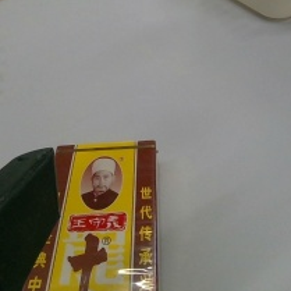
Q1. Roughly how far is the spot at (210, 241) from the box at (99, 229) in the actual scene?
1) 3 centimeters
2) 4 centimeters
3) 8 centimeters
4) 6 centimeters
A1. 4

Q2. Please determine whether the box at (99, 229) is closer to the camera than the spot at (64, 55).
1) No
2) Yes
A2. 2

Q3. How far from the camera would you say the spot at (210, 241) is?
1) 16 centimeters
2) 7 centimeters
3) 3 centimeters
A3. 1

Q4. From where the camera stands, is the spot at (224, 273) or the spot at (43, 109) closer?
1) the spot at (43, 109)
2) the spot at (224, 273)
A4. 2

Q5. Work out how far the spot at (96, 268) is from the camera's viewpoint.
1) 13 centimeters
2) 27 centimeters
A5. 1

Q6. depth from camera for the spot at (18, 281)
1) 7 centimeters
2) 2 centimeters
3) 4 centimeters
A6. 1

